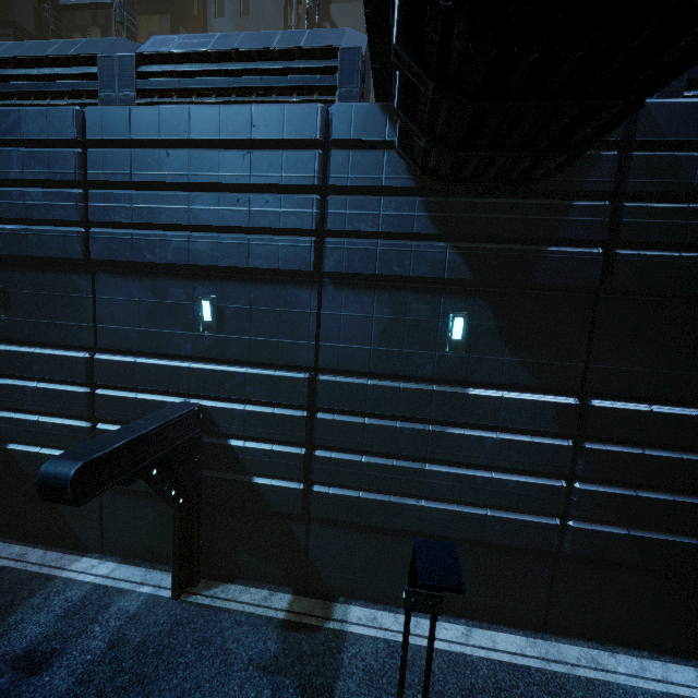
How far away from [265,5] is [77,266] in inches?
780

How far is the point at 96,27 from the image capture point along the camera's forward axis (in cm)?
2062

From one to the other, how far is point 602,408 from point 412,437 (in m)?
4.07

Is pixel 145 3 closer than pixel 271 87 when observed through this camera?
No

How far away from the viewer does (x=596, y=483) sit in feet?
25.6

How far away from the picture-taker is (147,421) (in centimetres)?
730

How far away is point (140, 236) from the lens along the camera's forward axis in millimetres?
8484

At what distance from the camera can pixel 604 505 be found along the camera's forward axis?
303 inches

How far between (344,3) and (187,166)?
1996 centimetres

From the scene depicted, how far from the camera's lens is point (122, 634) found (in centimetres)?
784

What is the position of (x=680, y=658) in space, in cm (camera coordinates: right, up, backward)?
(769, -718, -811)

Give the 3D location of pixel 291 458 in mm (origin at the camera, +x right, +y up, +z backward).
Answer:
(-1416, -2711, -8633)

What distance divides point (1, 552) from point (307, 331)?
10983 mm

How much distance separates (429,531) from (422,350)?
4349 millimetres

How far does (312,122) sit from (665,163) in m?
7.11

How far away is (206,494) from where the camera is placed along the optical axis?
29.8 ft

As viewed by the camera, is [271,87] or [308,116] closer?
[308,116]

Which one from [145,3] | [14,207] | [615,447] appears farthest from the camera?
[145,3]

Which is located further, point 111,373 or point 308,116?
point 111,373

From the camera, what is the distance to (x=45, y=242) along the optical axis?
8.88 metres

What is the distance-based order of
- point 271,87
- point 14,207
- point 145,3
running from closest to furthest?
point 271,87, point 14,207, point 145,3

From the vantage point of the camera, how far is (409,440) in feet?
26.7

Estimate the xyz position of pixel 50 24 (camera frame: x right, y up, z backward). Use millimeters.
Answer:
(-16212, 17635, -18969)
